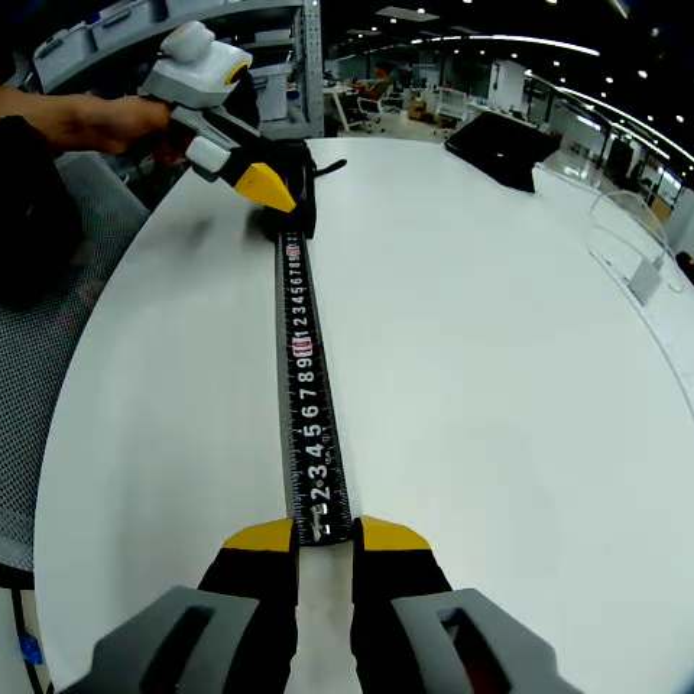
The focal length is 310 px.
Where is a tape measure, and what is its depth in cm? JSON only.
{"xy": [318, 499], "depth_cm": 11.6}
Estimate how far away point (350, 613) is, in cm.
10.2
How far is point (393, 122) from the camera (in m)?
3.176
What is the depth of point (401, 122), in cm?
318.4
